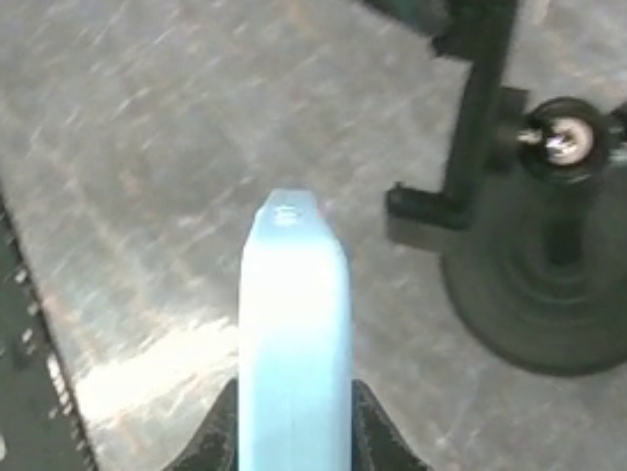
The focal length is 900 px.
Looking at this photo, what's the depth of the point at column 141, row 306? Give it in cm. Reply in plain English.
The z-distance from the camera to the point at column 141, row 306 is 44.7 cm.
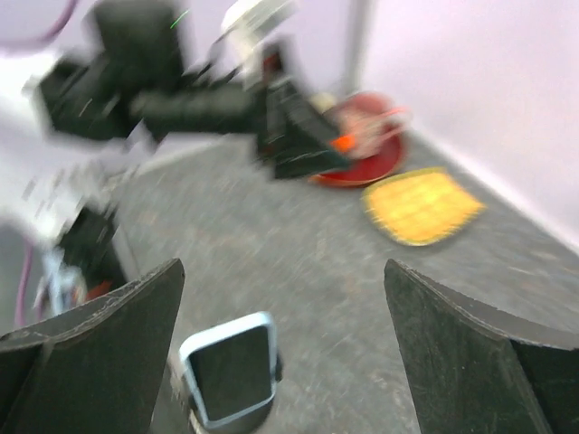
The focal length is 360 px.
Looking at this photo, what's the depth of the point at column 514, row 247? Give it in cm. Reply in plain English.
The z-distance from the camera to the point at column 514, row 247 is 64.7 cm.
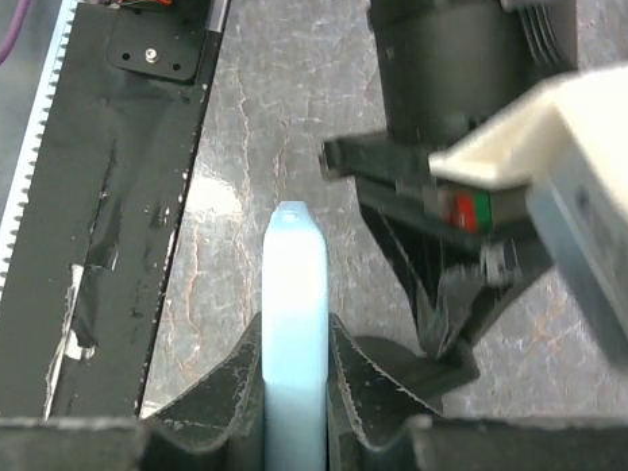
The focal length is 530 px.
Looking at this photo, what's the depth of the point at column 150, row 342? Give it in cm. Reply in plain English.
The z-distance from the camera to the point at column 150, row 342 is 39.1 cm.
